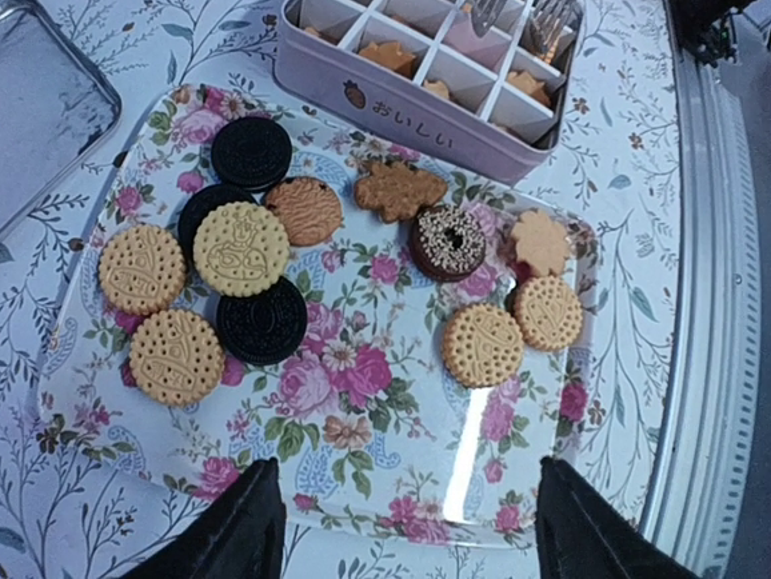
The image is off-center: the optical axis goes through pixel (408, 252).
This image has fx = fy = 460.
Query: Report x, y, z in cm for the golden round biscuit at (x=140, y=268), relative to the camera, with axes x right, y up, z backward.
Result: -13.4, -0.8, -20.1
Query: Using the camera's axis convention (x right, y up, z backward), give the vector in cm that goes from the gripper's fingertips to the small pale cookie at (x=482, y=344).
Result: 4.0, 0.2, -15.1
